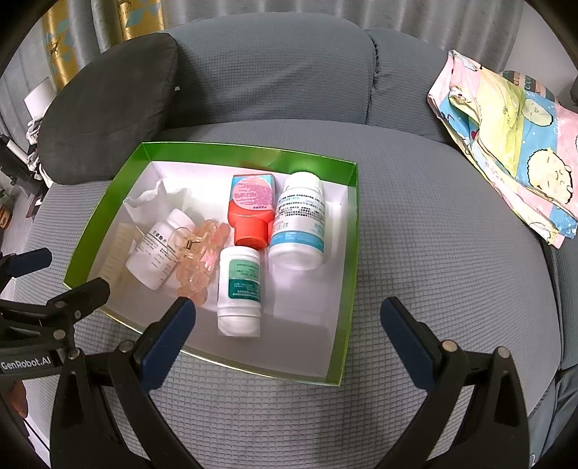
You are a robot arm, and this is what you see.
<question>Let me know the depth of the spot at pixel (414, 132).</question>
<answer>Along the camera's viewing axis, the spot at pixel (414, 132) is 39.1 centimeters out.</answer>
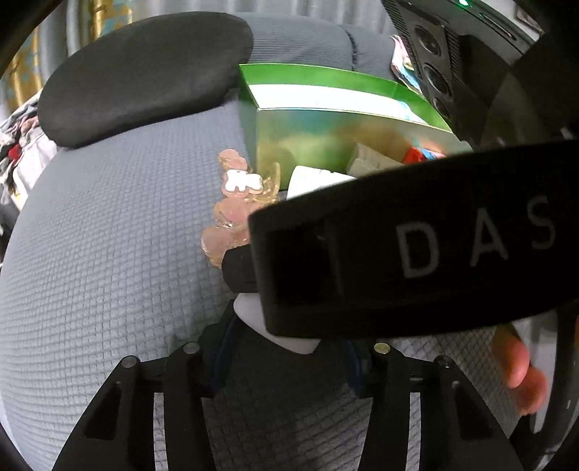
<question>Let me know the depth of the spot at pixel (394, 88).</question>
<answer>Along the camera's viewing axis, the spot at pixel (394, 88) is 27.8 centimeters out.</answer>
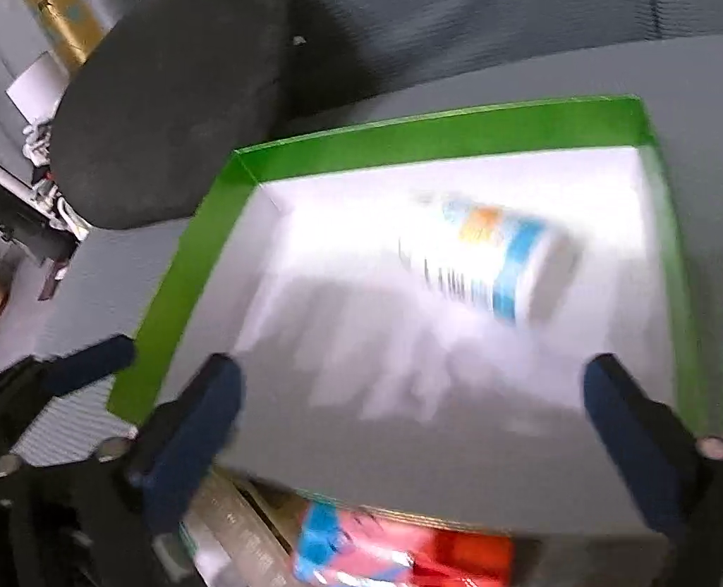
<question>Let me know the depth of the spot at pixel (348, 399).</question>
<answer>Along the camera's viewing axis, the spot at pixel (348, 399) is 23.1 centimeters out.</answer>
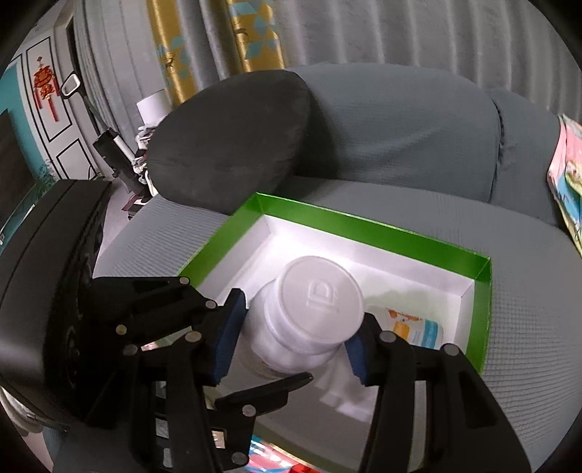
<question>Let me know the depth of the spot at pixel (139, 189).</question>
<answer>Along the camera's viewing axis, the spot at pixel (139, 189) is 113.3 centimeters out.</answer>
